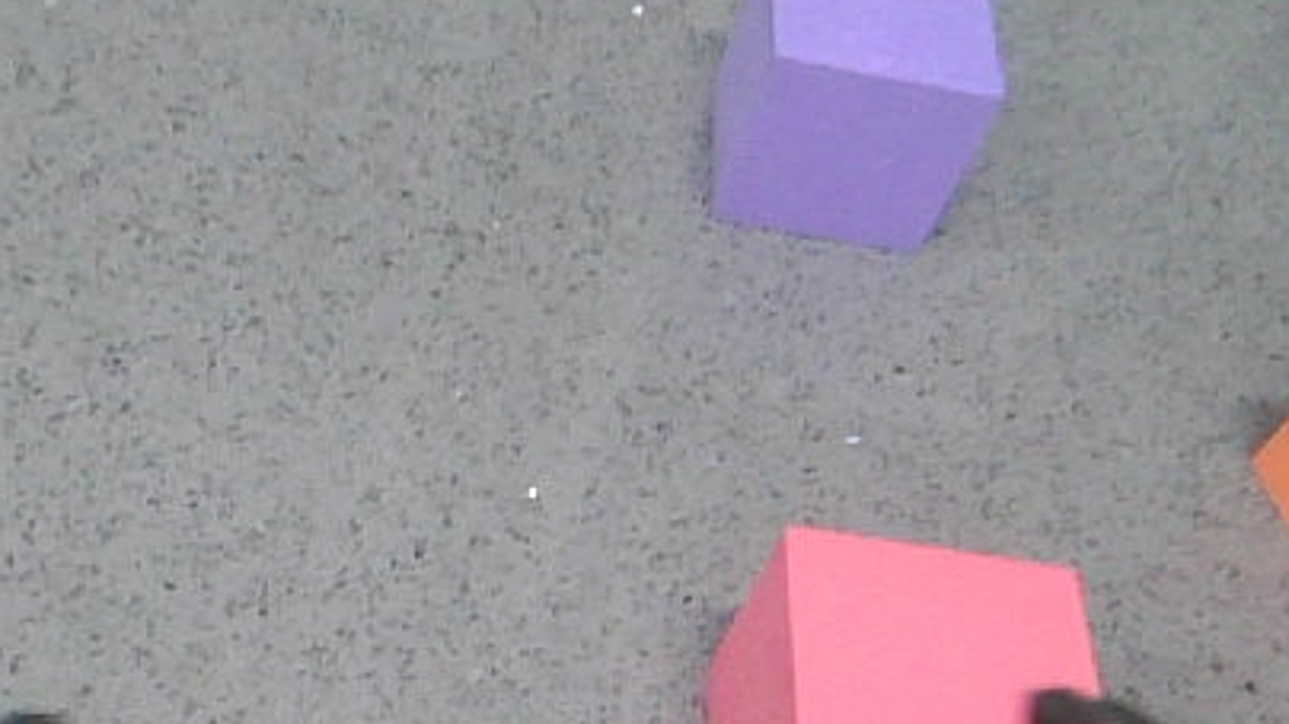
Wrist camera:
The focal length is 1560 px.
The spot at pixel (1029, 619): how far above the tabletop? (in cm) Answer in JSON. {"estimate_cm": 6.0}
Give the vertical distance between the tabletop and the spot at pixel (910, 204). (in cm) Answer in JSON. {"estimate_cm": 1.9}
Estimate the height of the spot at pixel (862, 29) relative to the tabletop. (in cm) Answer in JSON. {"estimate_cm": 5.9}
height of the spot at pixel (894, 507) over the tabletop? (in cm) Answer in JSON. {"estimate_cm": 0.0}
